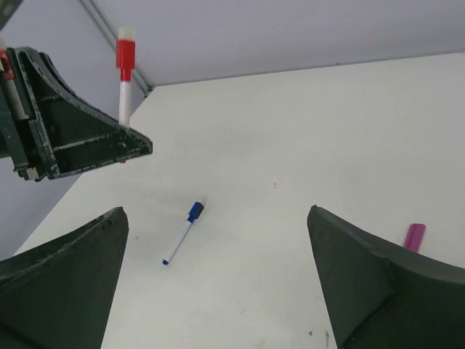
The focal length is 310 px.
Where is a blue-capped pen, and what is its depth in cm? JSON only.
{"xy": [198, 206], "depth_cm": 47.3}
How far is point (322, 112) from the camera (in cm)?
51.6
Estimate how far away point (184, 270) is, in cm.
42.3
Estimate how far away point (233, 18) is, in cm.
63.4
